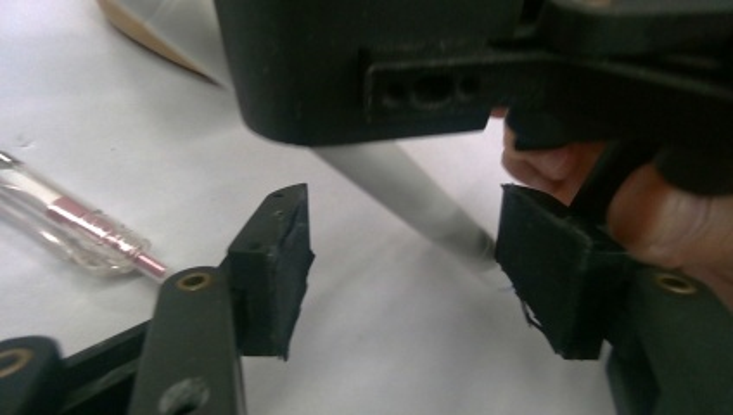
the point at (133, 165) vs the point at (296, 229) farther:
The point at (133, 165)
the point at (714, 355) vs the point at (191, 237) farther:
The point at (191, 237)
the point at (507, 255) vs the point at (315, 296) farther:
The point at (315, 296)
depth of the point at (45, 146):
4.9 in
Euclidean distance the point at (714, 355) to the point at (507, 255):
2.1 in
